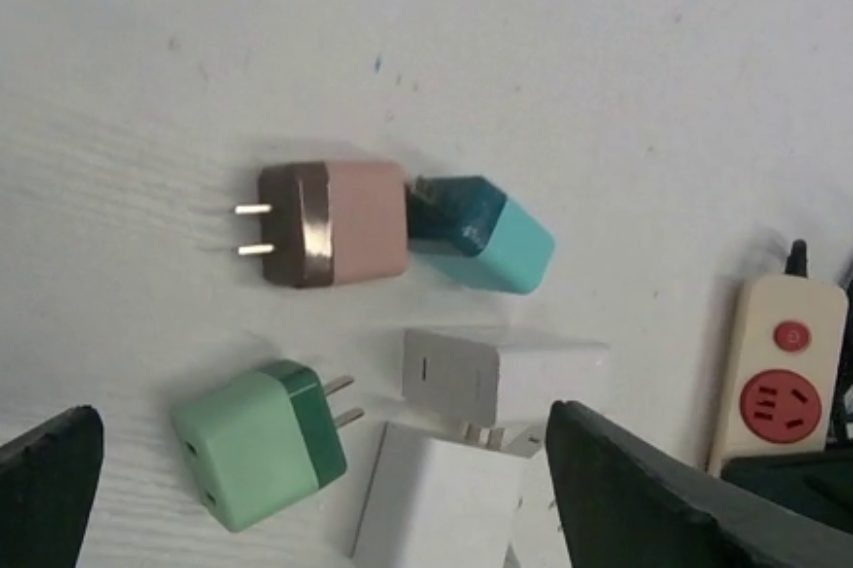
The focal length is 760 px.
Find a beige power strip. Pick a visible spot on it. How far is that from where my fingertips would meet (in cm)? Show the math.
Where the fingertips would meet: pixel (326, 412), depth ≈ 14.8 cm
Beige power strip: pixel (789, 318), depth ≈ 38.7 cm
Ahead = object depth - fingertip depth = 38.7 - 14.8 = 23.9 cm
Right of the fingertips ≈ 22.5 cm
Down from the fingertips ≈ -0.8 cm
Distance = sqrt(ahead^2 + right^2 + down^2) = sqrt(23.9^2 + 22.5^2 + (-0.8)^2) = 32.8 cm
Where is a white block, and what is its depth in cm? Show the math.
Position in the image: (440, 512)
Edges: (368, 499), (507, 534)
Apparent size = sqrt((507 - 368)^2 + (534 - 499)^2) = 143 px
Real size ≈ 5.6 cm
Distance = focal length * real size / apparent size = 760 * 5.6 / 143 = 29.8 cm
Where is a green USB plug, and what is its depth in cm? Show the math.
Position in the image: (263, 446)
Edges: (195, 476), (328, 409)
Apparent size = sqrt((328 - 195)^2 + (476 - 409)^2) = 149 px
Real size ≈ 4.7 cm
Distance = focal length * real size / apparent size = 760 * 4.7 / 149 = 24.0 cm
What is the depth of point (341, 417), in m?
0.279
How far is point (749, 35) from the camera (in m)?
0.401
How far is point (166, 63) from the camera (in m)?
0.241
